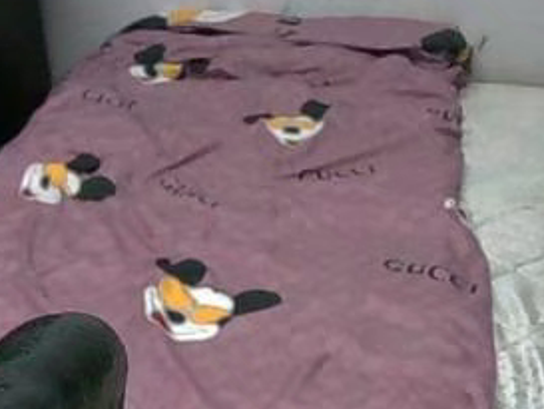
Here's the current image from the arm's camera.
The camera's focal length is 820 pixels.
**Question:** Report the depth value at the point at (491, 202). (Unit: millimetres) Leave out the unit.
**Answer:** 1026

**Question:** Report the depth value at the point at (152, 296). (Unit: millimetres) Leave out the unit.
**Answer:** 788

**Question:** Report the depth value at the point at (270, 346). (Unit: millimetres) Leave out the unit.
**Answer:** 715

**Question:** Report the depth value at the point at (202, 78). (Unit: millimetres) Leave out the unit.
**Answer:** 1326

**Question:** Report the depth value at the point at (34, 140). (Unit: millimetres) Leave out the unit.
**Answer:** 1141

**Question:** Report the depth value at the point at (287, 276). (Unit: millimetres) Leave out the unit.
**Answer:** 824

